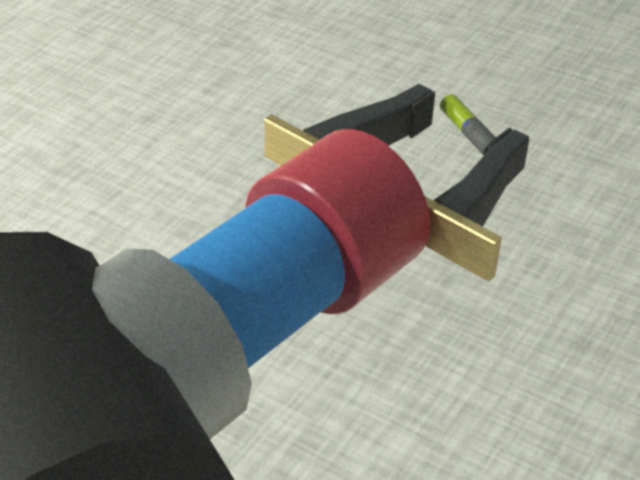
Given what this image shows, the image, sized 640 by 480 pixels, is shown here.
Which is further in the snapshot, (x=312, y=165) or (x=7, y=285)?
(x=312, y=165)

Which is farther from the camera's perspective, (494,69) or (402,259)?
(494,69)

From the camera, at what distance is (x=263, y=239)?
47.7cm

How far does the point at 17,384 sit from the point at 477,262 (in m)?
0.22

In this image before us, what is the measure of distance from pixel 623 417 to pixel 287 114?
0.44m

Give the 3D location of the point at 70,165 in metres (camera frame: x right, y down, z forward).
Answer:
(-0.225, -0.067, 1.068)

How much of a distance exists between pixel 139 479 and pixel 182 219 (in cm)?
63.4

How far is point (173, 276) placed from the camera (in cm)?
44.0

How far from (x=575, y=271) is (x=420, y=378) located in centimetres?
16.8

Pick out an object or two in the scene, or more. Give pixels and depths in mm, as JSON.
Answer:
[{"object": "battery", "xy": [466, 122], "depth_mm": 585}]

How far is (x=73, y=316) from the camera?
41.2cm

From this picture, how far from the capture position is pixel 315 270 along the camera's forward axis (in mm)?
484

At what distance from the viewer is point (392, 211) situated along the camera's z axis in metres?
0.50

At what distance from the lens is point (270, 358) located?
2.910ft

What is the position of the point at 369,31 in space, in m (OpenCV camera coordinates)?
(0.051, -0.213, 1.210)

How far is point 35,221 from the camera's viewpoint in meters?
1.01

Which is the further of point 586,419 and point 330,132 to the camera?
point 586,419

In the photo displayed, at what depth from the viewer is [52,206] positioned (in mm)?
1027
